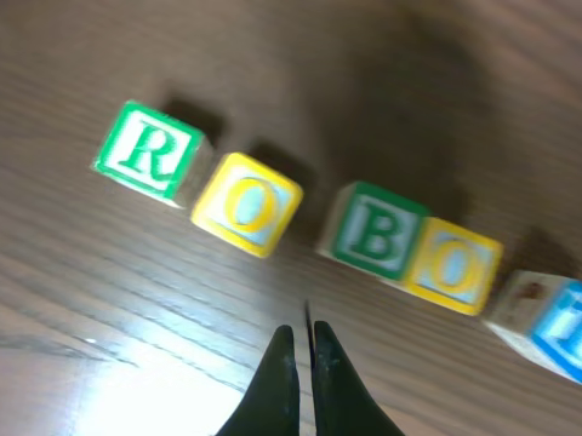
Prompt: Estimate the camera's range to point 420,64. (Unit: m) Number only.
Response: 0.180

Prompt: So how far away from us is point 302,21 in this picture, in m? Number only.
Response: 0.177

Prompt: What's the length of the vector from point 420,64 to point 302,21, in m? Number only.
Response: 0.057

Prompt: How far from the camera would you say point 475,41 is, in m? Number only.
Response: 0.182

